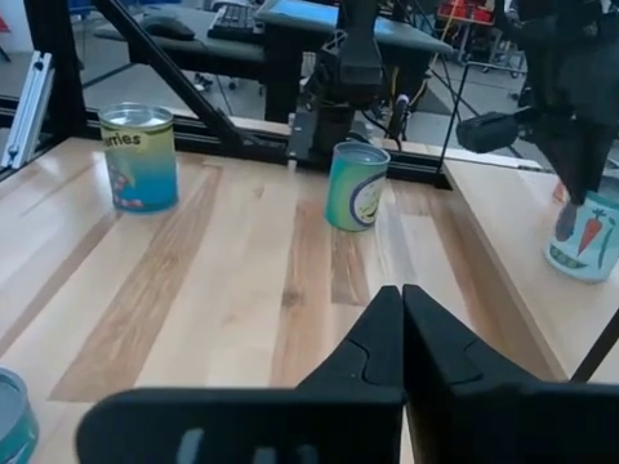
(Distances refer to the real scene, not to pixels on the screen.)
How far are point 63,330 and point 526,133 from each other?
39.4 cm

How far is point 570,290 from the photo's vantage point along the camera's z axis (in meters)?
0.353

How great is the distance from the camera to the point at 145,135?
16.97 inches

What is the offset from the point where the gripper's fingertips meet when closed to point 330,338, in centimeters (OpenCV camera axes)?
(-0.5, 6.9, 23.5)

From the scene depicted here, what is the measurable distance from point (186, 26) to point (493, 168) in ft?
2.752

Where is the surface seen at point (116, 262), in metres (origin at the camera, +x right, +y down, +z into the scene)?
(-0.175, 0.028, 0.401)

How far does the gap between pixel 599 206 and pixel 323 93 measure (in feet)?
1.204

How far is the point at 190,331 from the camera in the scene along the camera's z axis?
1.105 feet

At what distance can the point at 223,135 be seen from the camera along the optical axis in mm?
628

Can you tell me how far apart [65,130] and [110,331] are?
1.355 feet

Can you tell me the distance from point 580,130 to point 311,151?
0.377 meters

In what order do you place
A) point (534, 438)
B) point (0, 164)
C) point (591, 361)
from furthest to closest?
point (0, 164) > point (591, 361) > point (534, 438)

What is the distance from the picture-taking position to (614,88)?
0.260m

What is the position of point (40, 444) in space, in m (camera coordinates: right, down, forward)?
(-0.154, 0.123, 0.256)

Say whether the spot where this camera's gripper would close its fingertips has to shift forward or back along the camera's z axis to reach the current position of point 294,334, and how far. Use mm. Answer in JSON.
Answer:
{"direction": "forward", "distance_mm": 235}

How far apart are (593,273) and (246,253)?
33.8 centimetres

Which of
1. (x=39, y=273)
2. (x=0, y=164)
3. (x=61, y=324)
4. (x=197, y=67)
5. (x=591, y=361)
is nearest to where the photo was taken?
(x=591, y=361)

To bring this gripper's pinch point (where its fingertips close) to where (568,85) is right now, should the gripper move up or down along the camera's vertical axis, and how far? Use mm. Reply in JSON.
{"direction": "up", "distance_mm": 129}

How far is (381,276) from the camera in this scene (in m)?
0.419

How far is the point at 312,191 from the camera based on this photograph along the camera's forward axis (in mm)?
566

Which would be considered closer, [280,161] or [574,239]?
[574,239]

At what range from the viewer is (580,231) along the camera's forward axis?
1.144ft

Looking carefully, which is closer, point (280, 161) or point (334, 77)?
point (334, 77)

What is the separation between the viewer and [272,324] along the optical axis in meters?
0.350

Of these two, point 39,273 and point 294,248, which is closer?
point 39,273

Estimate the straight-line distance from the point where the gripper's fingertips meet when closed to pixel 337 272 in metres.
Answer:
0.313

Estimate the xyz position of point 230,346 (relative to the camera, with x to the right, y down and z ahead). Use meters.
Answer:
(-0.060, 0.088, 0.327)
